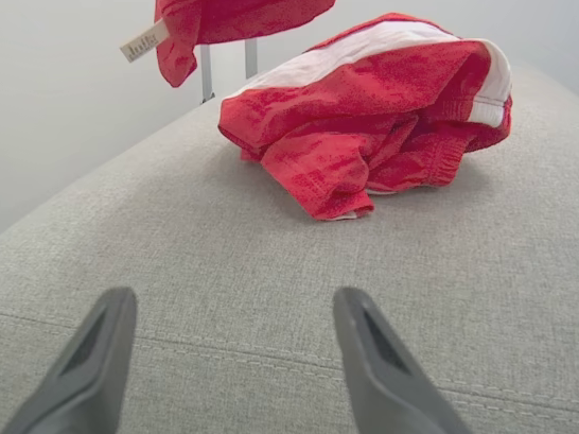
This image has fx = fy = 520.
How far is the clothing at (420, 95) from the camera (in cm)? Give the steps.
Actual size ≈ 15.7 cm
Edges: (267, 169), (503, 56)
Apparent size = sqrt((503 - 267)^2 + (169 - 56)^2) = 262 px
Depth = focal length * actual size / apparent size = 520 * 15.7 / 262 = 31.2 cm
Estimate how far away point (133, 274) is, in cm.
30.6
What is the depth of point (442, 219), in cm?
31.5
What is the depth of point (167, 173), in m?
0.421
